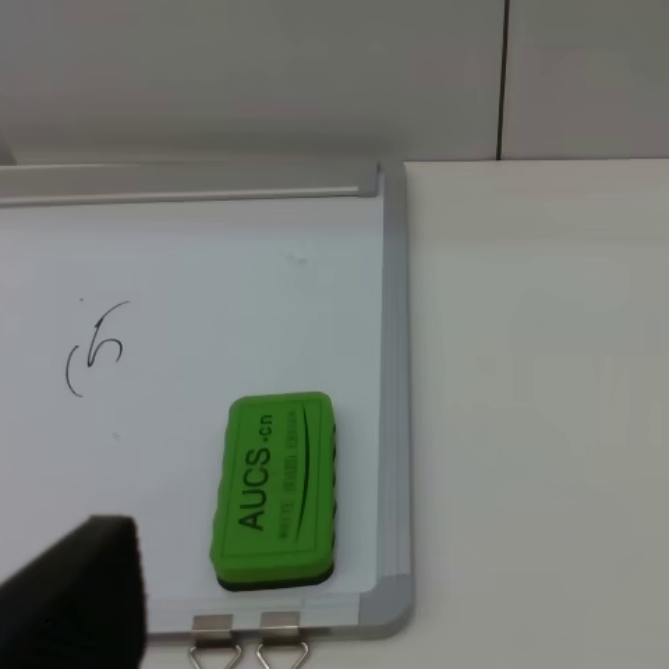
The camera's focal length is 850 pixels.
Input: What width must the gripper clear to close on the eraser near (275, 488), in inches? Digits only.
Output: 2.3
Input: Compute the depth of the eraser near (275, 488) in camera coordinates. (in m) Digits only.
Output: 0.424
